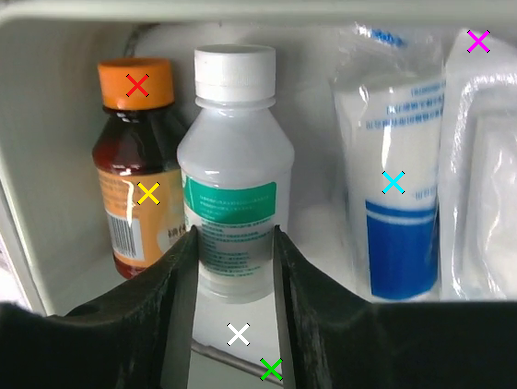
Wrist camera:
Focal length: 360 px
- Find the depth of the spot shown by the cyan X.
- I'd estimate 121 millimetres.
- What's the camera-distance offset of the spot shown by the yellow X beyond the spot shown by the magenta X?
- Something like 44 millimetres.
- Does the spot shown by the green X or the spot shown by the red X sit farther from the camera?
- The spot shown by the green X, by depth.
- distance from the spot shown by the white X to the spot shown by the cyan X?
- About 153 millimetres apart.
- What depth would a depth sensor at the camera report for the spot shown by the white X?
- Looks like 229 millimetres.
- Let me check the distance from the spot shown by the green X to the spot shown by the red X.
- It comes to 181 millimetres.
